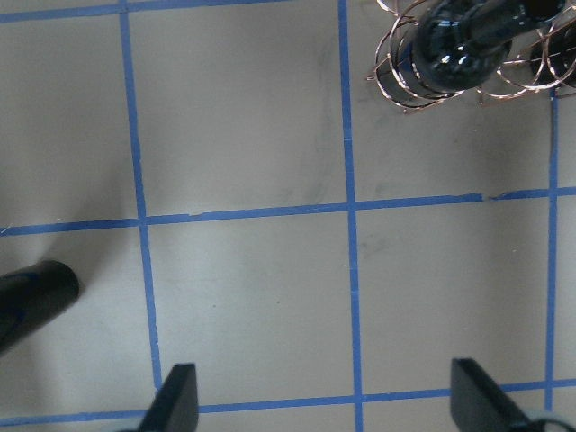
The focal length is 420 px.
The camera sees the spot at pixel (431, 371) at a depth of fifty-one centimetres.
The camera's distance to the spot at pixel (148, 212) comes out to forty-eight centimetres.
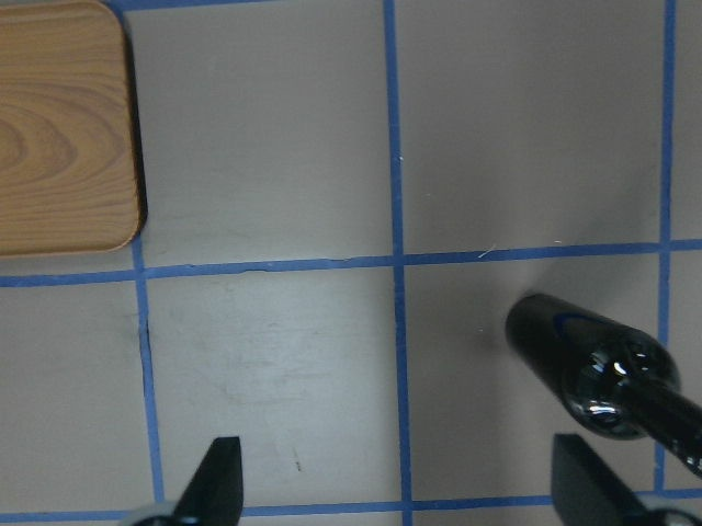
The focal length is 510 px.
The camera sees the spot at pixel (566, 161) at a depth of forty-five centimetres.
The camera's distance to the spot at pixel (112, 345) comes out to forty-eight centimetres.
